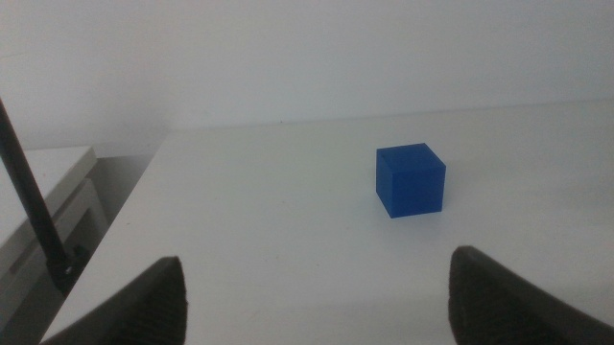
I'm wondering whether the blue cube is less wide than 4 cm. No
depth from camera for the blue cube Somewhere near 39.0 cm.
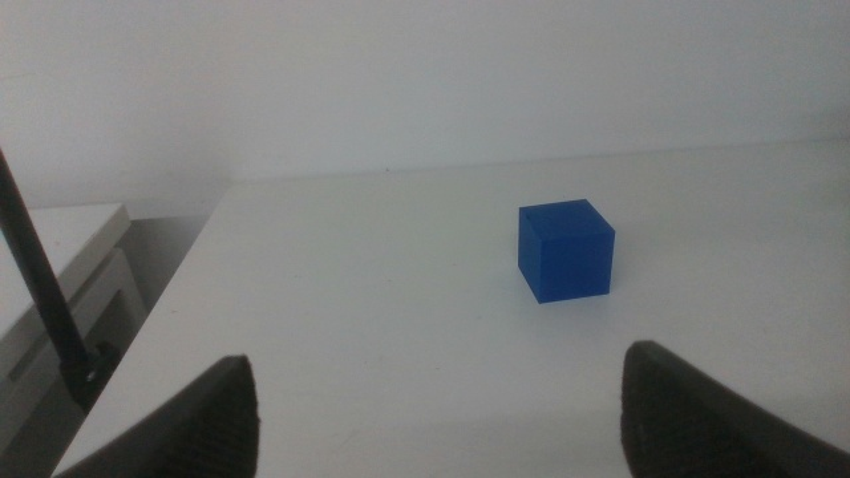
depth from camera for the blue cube Somewhere near 39.7 cm.
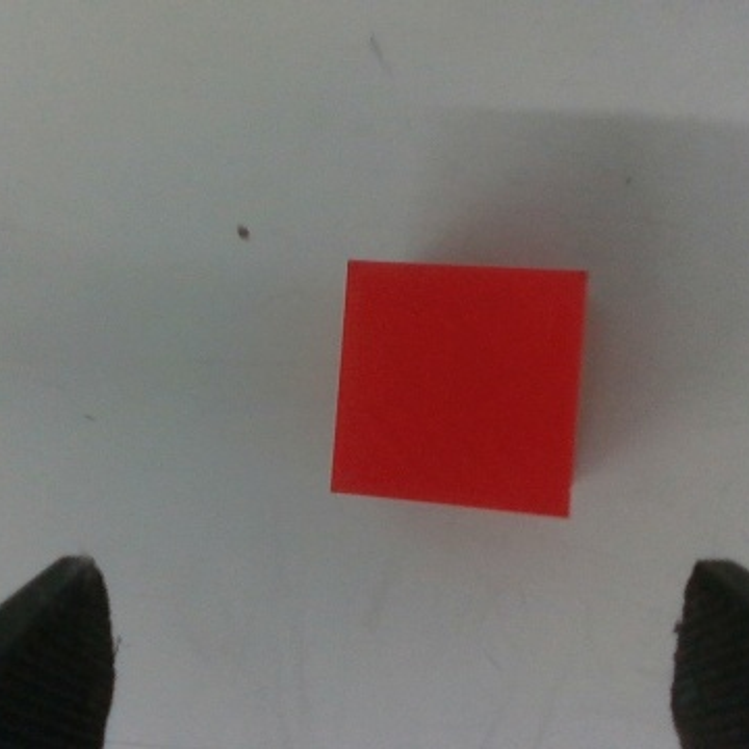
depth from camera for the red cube Somewhere near 19.8 cm.
